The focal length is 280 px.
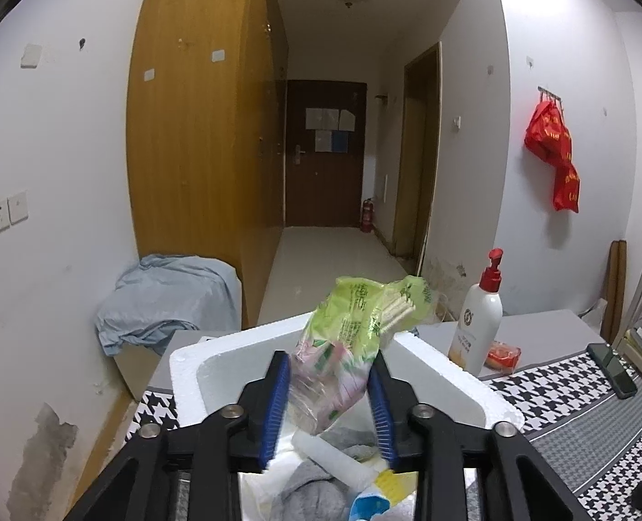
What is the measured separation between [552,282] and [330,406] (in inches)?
76.18

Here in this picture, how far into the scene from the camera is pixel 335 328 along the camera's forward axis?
118 mm

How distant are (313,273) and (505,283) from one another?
63.87 inches

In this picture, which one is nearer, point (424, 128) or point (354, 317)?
point (354, 317)

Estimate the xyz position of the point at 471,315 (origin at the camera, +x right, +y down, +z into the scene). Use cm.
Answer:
(19.4, 6.8, 32.0)

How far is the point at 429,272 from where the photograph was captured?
80.86 inches

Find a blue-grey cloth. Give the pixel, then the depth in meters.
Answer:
[165,297], 1.005 meters

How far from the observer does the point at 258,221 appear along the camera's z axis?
185.1 centimetres

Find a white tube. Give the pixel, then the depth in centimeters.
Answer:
(337,461), 19.4 centimeters

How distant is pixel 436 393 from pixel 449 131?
6.375ft

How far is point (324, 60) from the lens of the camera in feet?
10.108

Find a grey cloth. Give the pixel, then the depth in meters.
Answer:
(311, 502), 0.156 meters

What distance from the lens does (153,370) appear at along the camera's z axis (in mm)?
932

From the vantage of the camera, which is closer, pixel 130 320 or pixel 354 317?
pixel 354 317

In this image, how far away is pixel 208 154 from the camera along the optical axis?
3.742ft

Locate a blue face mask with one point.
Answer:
(367,508)

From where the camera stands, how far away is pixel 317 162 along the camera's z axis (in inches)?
142.67

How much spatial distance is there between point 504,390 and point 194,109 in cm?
143.2

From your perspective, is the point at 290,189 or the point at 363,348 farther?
the point at 290,189

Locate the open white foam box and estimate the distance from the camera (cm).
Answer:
(442, 379), 16.0 cm

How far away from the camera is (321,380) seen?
0.348 feet

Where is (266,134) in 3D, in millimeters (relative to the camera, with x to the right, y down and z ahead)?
(-433, -1016, 2063)
